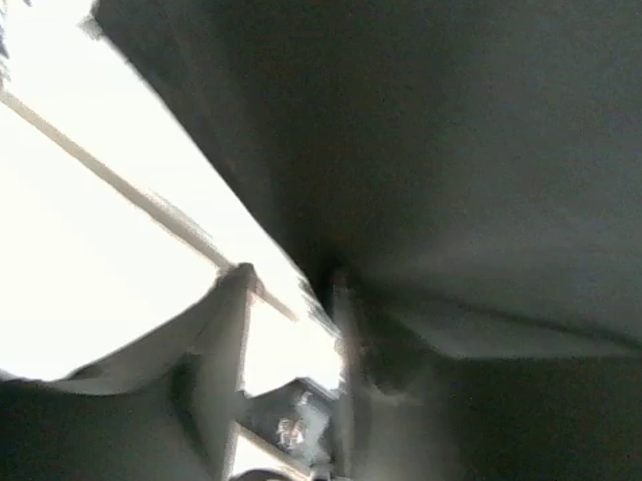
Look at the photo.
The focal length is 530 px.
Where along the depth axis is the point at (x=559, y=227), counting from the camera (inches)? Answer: About 6.4 inches.
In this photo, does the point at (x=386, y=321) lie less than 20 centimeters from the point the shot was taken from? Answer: Yep.
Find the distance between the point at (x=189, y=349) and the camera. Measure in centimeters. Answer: About 8.6 centimeters.
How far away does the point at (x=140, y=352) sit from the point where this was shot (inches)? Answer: About 3.3 inches.
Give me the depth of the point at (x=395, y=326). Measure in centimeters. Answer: About 9.7 centimeters.
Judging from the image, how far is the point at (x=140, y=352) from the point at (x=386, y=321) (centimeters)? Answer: About 4.4 centimeters.
